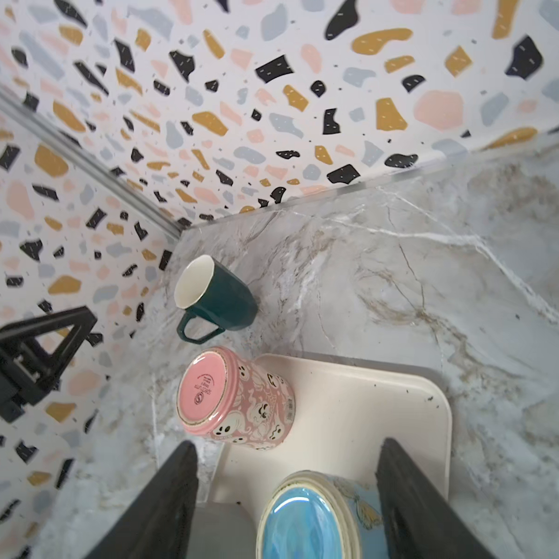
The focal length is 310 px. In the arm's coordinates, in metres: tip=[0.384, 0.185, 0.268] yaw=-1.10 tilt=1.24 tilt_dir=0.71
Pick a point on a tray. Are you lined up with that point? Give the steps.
Tray: pixel (357, 406)
Where the gripper would land if it went straight down: (463, 517)
Offset right in the image ~ -0.074 m
Offset up in the image ~ 0.096 m
Image right, in the arm's axes = (cos(yaw), sin(yaw)) = (cos(-1.10), sin(-1.10)) = (0.454, -0.891)
Image up, in the arm's axes = (-sin(yaw), cos(yaw)) = (0.891, 0.454)
Move = offset right * image right + offset up * image up = -0.074 * (0.454, -0.891) + 0.096 * (0.891, 0.454) = (0.052, 0.110) m
Target = tip + move = (0.384, 0.185) + (0.052, 0.110) = (0.436, 0.295) m
Distance to move = sqrt(0.052**2 + 0.110**2) = 0.122 m
Lined up (within 0.02 m)? 0.122 >= 0.02, so no
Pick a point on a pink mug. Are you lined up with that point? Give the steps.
Pink mug: pixel (234, 400)
Where the gripper would land if it went straight down: (463, 517)
Offset right in the image ~ -0.159 m
Offset up in the image ~ 0.090 m
Image right, in the arm's axes = (cos(yaw), sin(yaw)) = (cos(-1.10), sin(-1.10)) = (0.454, -0.891)
Image up, in the arm's axes = (-sin(yaw), cos(yaw)) = (0.891, 0.454)
Move = offset right * image right + offset up * image up = -0.159 * (0.454, -0.891) + 0.090 * (0.891, 0.454) = (0.008, 0.183) m
Target = tip + move = (0.384, 0.185) + (0.008, 0.183) = (0.392, 0.368) m
Distance to move = sqrt(0.008**2 + 0.183**2) = 0.183 m
Lined up (within 0.02 m)? 0.183 >= 0.02, so no
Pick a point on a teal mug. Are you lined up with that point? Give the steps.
Teal mug: pixel (212, 294)
Where the gripper would land if it went straight down: (463, 517)
Offset right in the image ~ -0.221 m
Offset up in the image ~ 0.240 m
Image right, in the arm's axes = (cos(yaw), sin(yaw)) = (cos(-1.10), sin(-1.10)) = (0.454, -0.891)
Image up, in the arm's axes = (-sin(yaw), cos(yaw)) = (0.891, 0.454)
Move = offset right * image right + offset up * image up = -0.221 * (0.454, -0.891) + 0.240 * (0.891, 0.454) = (0.114, 0.306) m
Target = tip + move = (0.384, 0.185) + (0.114, 0.306) = (0.498, 0.491) m
Distance to move = sqrt(0.114**2 + 0.306**2) = 0.327 m
Lined up (within 0.02 m)? 0.327 >= 0.02, so no
